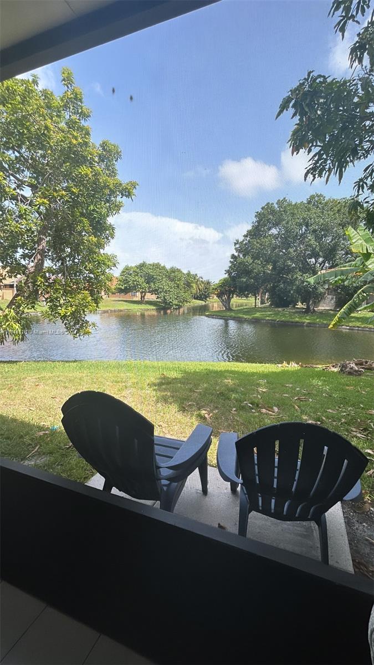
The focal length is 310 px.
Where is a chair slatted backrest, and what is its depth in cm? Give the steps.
Position in the image: (297, 470)
Opposite edges: (240, 470), (365, 466)
Apparent size = √((365 - 240)² + (470 - 466)²) = 125 px
Actual size ≈ 57.0 cm
Distance = focal length × actual size / apparent size = 310 × 57.0 / 125 = 141.4 cm
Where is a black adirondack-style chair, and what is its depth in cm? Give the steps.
Position in the image: (133, 449)
Opposite edges: (61, 410), (206, 487)
Apparent size = √((206 - 61)² + (487 - 410)²) = 164 px
Actual size ≈ 83.3 cm
Distance = focal length × actual size / apparent size = 310 × 83.3 / 164 = 157.5 cm
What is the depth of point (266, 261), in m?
1.719
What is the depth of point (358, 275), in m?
1.486
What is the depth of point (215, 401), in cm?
228.3
